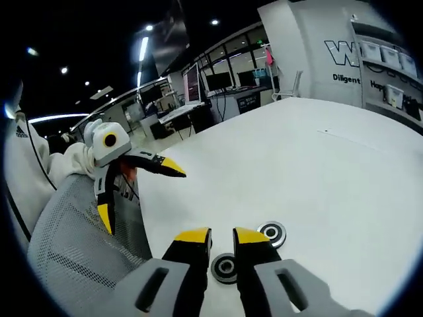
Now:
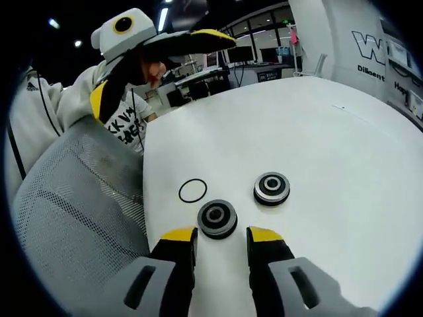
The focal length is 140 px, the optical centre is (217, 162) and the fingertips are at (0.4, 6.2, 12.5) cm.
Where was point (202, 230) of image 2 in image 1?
[216, 279]
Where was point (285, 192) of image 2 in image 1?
[282, 238]
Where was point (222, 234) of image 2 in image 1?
[232, 281]
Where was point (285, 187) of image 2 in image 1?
[282, 233]
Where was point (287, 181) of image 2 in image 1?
[283, 228]
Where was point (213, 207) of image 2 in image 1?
[224, 260]
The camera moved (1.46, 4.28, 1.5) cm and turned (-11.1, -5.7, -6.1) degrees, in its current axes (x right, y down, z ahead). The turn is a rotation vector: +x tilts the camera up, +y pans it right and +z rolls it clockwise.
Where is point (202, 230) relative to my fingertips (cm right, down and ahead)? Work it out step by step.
Same point in image 1: (216, 279)
Lens distortion: too large to triangulate
Depth ~ 13.8 cm
Right of the camera ~ -1.6 cm
Down from the camera ~ 7.4 cm
Offset = (right, down, depth) - fingertips = (-1.6, 7.4, 13.8) - (0.4, 6.2, 12.5) = (-2.0, 1.2, 1.3) cm
Between the fingers? maybe
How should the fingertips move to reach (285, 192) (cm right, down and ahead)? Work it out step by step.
Same point in image 1: (282, 238)
Lens distortion: too large to triangulate
Depth ~ 13.9 cm
Right of the camera ~ 7.4 cm
Down from the camera ~ 3.3 cm
Offset = (right, down, depth) - fingertips = (7.4, 3.3, 13.9) - (0.4, 6.2, 12.5) = (7.0, -2.9, 1.4) cm
Between the fingers? no
